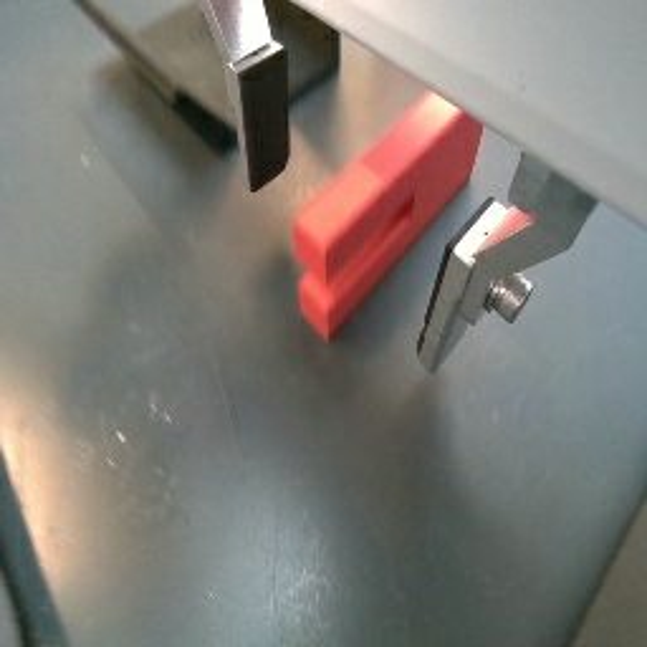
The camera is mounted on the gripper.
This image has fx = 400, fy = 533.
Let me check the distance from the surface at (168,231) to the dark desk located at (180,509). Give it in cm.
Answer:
About 10.1 centimeters
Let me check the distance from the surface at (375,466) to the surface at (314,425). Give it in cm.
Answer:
About 2.4 centimeters
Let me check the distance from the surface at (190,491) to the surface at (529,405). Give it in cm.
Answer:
About 12.1 centimeters
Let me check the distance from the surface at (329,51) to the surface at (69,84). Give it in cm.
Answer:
About 16.8 centimeters
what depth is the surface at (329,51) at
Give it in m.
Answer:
About 0.232 meters
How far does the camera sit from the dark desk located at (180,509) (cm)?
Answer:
About 13.1 centimeters
